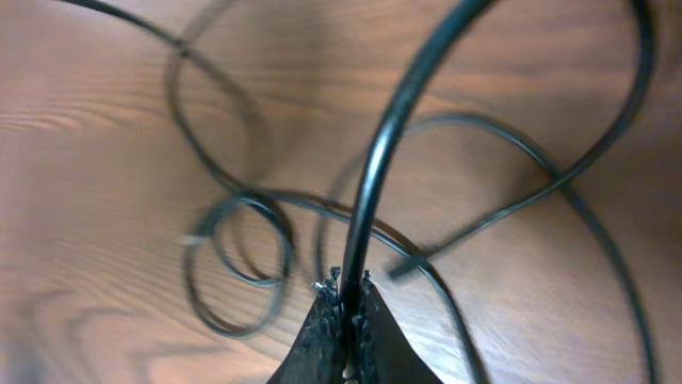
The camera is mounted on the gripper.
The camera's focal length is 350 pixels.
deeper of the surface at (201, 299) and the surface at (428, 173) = The surface at (201, 299)
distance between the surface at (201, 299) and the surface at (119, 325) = 0.107 meters
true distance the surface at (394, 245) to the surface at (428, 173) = 0.049 meters
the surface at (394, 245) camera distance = 0.214 meters
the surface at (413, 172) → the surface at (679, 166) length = 0.125 meters
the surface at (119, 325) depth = 0.316 meters
